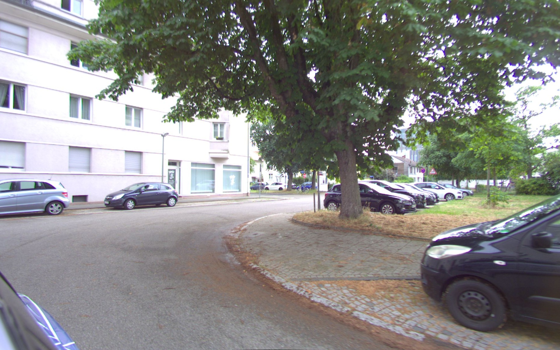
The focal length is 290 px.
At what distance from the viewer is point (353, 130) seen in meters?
9.07

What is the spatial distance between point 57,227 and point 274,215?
25.3 feet

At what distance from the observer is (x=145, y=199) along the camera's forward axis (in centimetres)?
1624

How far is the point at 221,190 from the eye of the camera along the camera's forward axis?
25.6 metres

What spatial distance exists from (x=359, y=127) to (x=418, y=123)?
151 inches

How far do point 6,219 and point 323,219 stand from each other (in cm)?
1268

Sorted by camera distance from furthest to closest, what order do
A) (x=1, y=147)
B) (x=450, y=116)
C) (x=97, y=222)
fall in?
(x=1, y=147) → (x=97, y=222) → (x=450, y=116)

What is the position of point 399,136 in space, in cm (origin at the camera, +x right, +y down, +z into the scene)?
(392, -114, 921)

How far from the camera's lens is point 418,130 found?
11451mm

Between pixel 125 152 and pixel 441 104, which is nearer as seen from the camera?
pixel 441 104

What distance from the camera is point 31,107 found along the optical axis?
50.8ft

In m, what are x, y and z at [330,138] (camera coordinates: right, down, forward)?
(1.74, -1.08, 9.17)

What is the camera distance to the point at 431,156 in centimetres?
3148

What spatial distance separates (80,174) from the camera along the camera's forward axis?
17.2m

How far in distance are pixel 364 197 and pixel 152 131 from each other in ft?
54.8

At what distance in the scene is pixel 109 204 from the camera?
612 inches

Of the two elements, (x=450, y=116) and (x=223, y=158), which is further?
(x=223, y=158)

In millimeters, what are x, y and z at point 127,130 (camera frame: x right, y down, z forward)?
(-9866, -2831, 19382)

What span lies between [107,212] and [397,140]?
14.0 meters

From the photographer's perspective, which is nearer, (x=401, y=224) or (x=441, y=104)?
(x=401, y=224)

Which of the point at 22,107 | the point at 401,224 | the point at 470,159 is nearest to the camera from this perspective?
the point at 401,224

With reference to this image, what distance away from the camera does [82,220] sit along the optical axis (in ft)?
35.8

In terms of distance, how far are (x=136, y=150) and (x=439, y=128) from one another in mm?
18065
